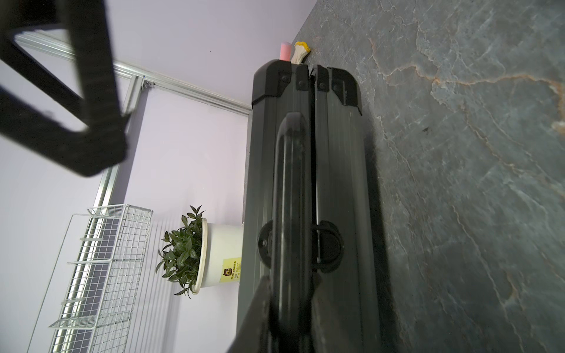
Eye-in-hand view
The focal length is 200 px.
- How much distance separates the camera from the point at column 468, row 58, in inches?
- about 7.0 inches
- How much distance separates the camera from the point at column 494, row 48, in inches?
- about 6.5 inches
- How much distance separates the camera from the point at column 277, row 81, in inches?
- about 7.2 inches
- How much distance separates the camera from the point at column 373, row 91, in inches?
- about 10.5 inches
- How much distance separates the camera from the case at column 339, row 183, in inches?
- about 6.7 inches
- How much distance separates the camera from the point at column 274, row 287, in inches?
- about 2.6 inches
